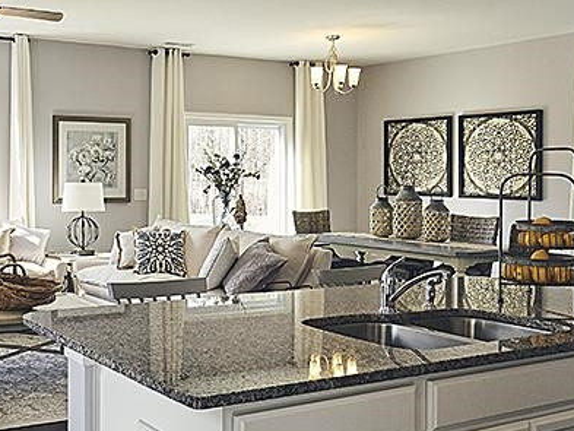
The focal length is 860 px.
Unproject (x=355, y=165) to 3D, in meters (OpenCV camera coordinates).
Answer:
(0.75, -0.58, 10.82)

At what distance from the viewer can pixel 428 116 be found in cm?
998

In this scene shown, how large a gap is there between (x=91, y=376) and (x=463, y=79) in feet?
25.9

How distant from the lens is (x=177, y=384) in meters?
1.83

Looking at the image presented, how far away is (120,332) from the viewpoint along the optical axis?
242cm

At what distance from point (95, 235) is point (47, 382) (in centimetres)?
331

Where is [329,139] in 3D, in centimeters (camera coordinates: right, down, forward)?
(44, -88, 1054)

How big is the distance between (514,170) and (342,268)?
7.08 feet

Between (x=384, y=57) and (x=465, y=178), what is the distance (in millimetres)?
1579

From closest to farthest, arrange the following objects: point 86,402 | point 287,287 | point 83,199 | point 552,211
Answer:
point 86,402 < point 287,287 < point 83,199 < point 552,211

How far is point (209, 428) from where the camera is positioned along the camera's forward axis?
1860 mm

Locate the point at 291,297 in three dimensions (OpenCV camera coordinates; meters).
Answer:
(0.00, 0.31, 3.34)

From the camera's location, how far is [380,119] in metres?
10.5

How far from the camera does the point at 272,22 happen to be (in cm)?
762

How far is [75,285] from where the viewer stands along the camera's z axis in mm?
6587

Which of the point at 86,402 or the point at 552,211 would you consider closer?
the point at 86,402

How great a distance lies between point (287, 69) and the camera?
10.2 meters

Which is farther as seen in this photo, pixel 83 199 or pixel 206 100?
pixel 206 100

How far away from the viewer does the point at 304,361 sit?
2.15 m

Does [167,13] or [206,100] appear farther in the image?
[206,100]

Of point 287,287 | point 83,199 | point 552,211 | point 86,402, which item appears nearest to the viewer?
point 86,402

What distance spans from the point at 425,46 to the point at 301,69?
4.82 feet

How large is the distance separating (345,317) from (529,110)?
21.6 ft
